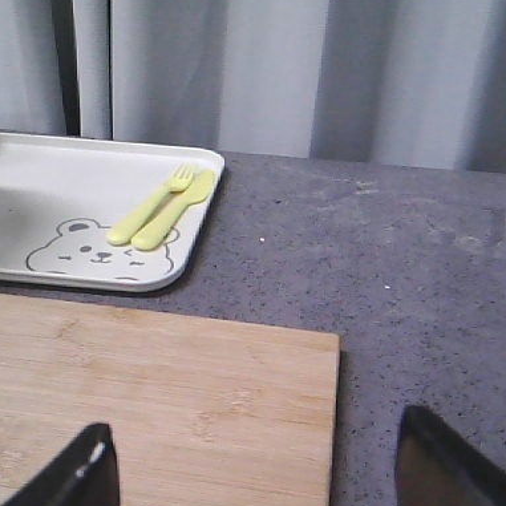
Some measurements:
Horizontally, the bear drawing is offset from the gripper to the left.
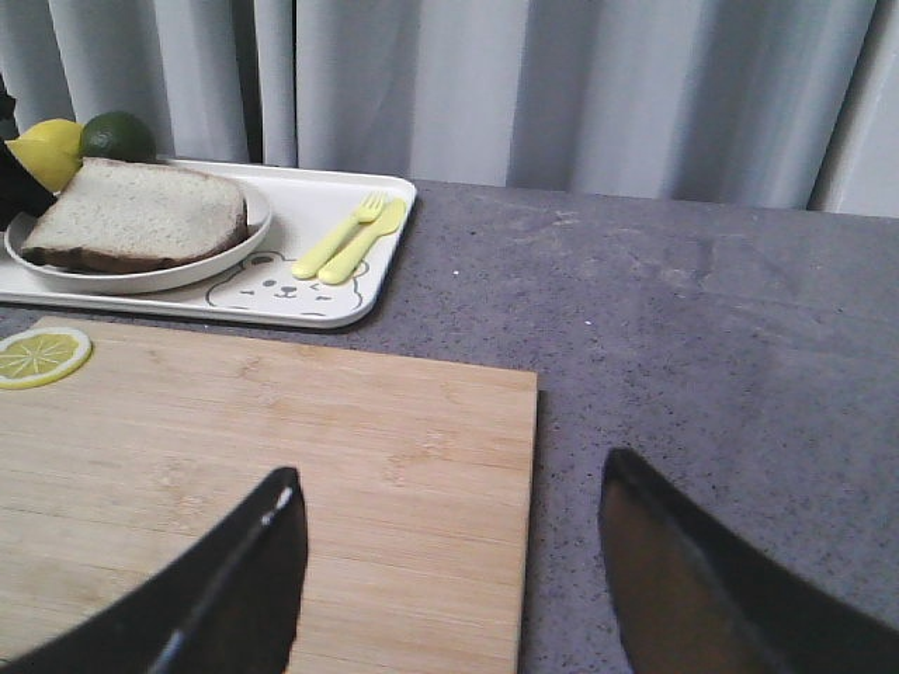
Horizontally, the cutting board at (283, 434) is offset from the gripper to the left.
